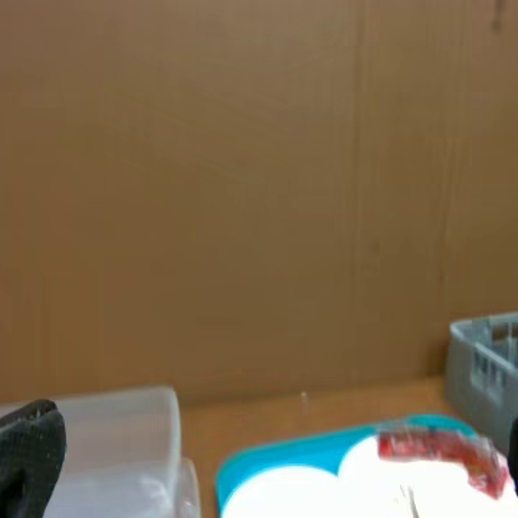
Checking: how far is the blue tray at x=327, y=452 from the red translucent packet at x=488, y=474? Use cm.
Around 17.5cm
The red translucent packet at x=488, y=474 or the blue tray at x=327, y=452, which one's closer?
The red translucent packet
